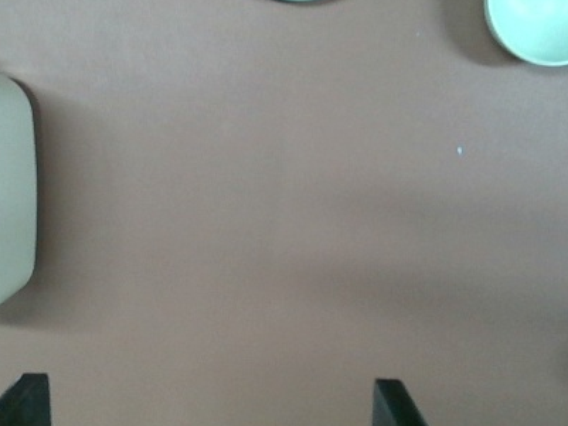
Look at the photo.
The range from the camera to the surface at <390, 130> is 0.61 m.
Relative to the camera, the surface at <306, 135> sits at a depth of 0.60 m.
The scene depth at the surface at <190, 221> is 0.62 m.
